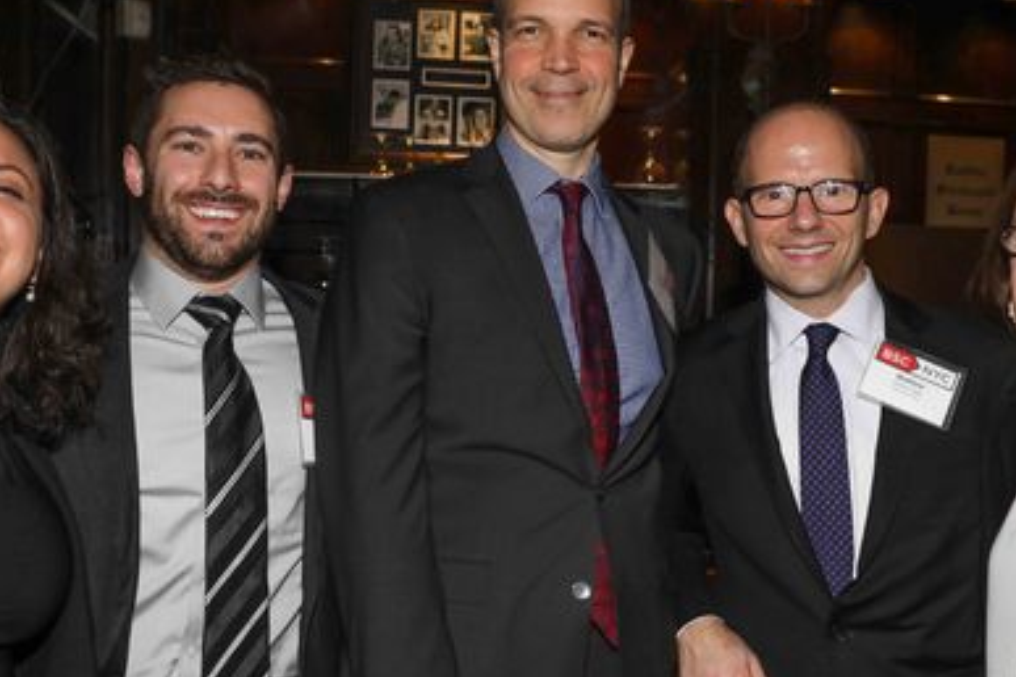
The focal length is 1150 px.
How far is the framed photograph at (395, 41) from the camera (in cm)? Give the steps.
Opposite edges: (392, 18), (392, 71)
True size ≈ 35.0 cm
Apparent size = 71 − 18 = 53 px
Depth = focal length × true size / apparent size = 1150 × 35.0 / 53 = 759.4 cm
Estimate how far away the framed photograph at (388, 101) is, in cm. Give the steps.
Opposite edges: (390, 77), (390, 131)
True size ≈ 35.3 cm
Apparent size = 131 − 77 = 54 px
Depth = focal length × true size / apparent size = 1150 × 35.3 / 54 = 751.8 cm
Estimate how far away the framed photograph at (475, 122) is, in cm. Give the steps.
Opposite edges: (474, 97), (474, 148)
True size ≈ 34.3 cm
Apparent size = 148 − 97 = 51 px
Depth = focal length × true size / apparent size = 1150 × 34.3 / 51 = 773.4 cm
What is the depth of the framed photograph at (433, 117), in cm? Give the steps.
Opposite edges: (432, 93), (432, 147)
True size ≈ 35.7 cm
Apparent size = 147 − 93 = 54 px
Depth = focal length × true size / apparent size = 1150 × 35.7 / 54 = 760.3 cm
